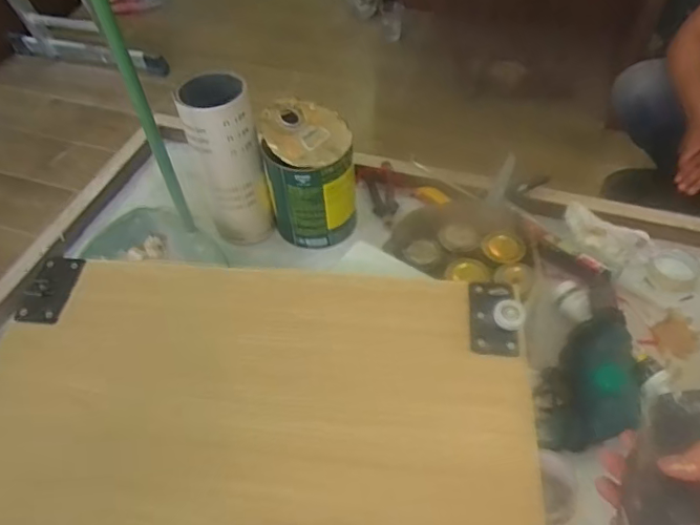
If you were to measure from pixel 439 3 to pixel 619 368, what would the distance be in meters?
1.771

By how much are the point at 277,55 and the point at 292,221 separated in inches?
53.69

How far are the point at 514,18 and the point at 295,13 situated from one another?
34.41 inches

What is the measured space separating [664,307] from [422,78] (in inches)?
52.91

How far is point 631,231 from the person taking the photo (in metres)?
1.029

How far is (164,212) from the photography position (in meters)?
1.040

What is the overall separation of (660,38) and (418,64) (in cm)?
78.2

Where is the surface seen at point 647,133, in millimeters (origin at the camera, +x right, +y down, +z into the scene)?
(722, -312, 1439)

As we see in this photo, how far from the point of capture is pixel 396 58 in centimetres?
221.2

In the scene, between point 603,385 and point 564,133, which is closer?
point 603,385

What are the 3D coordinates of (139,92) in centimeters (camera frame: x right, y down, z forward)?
(-29.4, -23.6, 81.9)

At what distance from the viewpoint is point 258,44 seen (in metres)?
2.274

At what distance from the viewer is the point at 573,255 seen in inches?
39.57

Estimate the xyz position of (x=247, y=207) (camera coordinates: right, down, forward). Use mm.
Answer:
(-185, -99, 1055)

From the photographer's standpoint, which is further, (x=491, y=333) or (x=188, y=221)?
(x=188, y=221)

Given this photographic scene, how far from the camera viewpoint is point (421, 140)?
73.21 inches

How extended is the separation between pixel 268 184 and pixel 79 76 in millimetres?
1402

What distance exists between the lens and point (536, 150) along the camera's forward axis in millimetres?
1750

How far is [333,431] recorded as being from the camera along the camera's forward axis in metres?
0.503

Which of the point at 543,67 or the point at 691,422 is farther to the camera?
the point at 543,67

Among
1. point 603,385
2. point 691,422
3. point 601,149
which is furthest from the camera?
point 601,149

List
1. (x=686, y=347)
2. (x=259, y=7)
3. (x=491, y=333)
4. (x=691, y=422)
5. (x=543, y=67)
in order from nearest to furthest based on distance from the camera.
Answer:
(x=691, y=422), (x=491, y=333), (x=686, y=347), (x=543, y=67), (x=259, y=7)

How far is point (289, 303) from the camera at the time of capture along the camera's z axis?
58.2 centimetres
